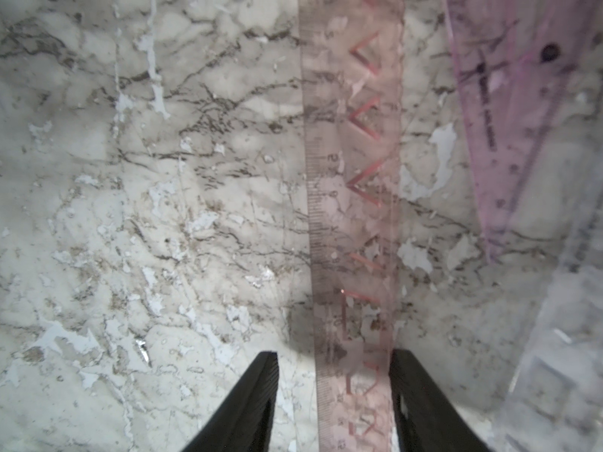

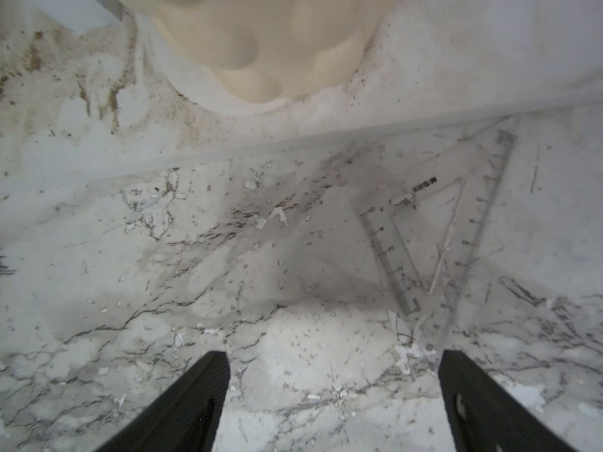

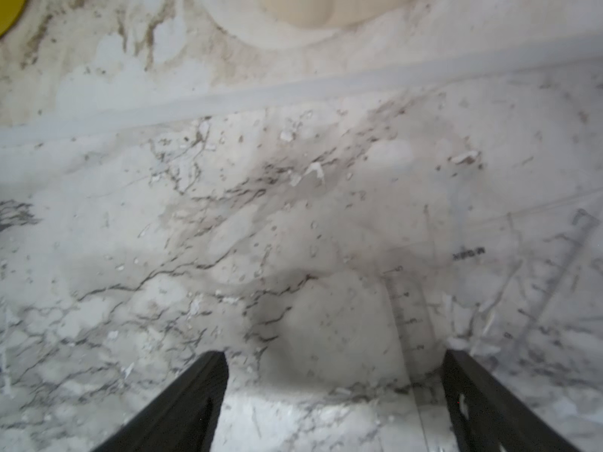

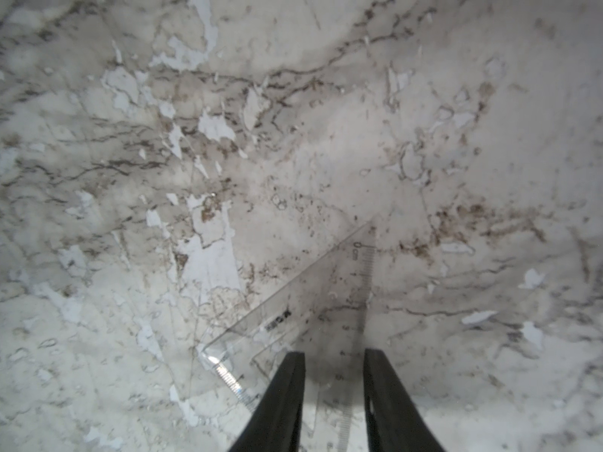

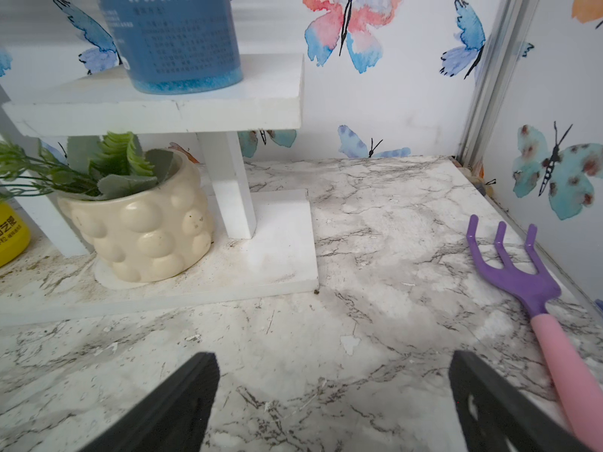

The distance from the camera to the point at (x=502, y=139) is 372 mm.
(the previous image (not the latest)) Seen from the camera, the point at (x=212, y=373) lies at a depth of 108 mm.
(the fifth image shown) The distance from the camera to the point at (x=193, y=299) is 234 mm.
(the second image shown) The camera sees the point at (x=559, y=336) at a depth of 106 mm.
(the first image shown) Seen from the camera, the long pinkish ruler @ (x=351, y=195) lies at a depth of 87 mm.
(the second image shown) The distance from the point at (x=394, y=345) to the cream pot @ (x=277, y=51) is 124 mm.
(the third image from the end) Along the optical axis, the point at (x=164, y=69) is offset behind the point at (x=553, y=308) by 29 mm.
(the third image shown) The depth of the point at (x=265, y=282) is 114 mm.
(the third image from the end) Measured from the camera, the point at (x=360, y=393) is 102 mm away.
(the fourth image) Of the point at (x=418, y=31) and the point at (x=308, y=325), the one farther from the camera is the point at (x=308, y=325).
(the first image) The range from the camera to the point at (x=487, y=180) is 72 mm.
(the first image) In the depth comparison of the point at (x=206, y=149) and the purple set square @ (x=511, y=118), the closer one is the purple set square @ (x=511, y=118).
